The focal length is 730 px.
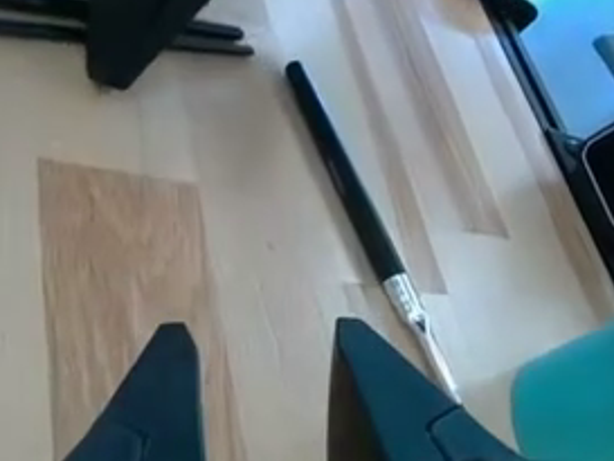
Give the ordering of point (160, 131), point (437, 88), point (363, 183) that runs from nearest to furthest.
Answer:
point (160, 131) → point (363, 183) → point (437, 88)

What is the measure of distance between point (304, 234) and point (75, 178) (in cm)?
7.1

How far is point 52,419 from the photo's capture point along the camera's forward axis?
144mm

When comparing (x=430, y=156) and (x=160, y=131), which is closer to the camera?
(x=160, y=131)

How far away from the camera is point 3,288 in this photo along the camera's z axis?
0.151m

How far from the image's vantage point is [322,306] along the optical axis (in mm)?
207

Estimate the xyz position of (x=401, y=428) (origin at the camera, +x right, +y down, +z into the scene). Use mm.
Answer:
(9, 20, 77)

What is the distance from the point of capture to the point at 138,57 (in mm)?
201

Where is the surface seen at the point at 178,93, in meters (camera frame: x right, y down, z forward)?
(-0.039, -0.041, 0.217)

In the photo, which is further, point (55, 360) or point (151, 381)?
point (55, 360)

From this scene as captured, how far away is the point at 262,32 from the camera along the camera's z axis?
258 millimetres

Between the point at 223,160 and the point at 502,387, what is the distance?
110mm

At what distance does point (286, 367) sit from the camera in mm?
188

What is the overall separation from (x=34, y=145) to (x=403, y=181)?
0.132m

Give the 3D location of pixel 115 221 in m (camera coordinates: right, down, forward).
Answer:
(-0.049, -0.002, 0.179)

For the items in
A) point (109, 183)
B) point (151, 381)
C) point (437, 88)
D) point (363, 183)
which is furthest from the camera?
point (437, 88)

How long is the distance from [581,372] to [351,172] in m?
0.087

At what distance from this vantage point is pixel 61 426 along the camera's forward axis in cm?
14.5

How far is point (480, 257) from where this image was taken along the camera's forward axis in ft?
0.865

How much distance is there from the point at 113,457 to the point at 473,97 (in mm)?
280

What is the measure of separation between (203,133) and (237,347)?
0.222 ft

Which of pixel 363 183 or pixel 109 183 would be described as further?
pixel 363 183

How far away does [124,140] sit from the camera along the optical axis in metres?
0.195
